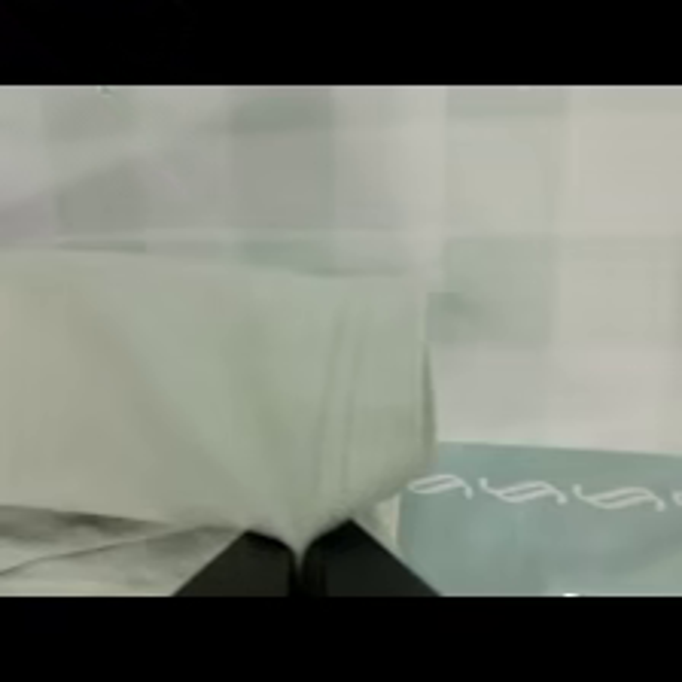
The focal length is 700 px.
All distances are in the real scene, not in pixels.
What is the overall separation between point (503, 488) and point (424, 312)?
7.9cm

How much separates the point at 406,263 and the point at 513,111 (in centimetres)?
6.3

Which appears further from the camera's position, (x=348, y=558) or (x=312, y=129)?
(x=312, y=129)

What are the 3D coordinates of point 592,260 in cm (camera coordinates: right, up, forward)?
(10.5, 4.2, 24.9)

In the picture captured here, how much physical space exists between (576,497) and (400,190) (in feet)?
0.453

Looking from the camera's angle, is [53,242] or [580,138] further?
[53,242]

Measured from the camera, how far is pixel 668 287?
0.806 feet

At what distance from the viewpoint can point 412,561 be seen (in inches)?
11.85

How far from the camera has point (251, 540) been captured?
158 millimetres

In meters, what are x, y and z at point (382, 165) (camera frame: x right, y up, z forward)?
(0.032, 0.078, 0.256)

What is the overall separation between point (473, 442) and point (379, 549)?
13.7 centimetres

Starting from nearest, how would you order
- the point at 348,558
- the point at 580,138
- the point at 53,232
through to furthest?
1. the point at 348,558
2. the point at 580,138
3. the point at 53,232

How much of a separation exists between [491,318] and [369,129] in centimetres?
8.3

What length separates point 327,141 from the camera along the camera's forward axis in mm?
258

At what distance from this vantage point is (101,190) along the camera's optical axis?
28.4 centimetres

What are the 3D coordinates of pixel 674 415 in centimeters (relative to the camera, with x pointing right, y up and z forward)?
(13.9, -1.3, 25.8)

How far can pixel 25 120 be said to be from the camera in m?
0.281

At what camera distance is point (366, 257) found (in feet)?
0.877

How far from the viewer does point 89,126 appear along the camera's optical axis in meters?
0.277

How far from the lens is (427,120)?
248 mm

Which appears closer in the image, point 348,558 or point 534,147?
point 348,558

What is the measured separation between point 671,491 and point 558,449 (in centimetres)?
4.3

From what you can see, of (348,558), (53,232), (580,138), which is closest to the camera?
(348,558)
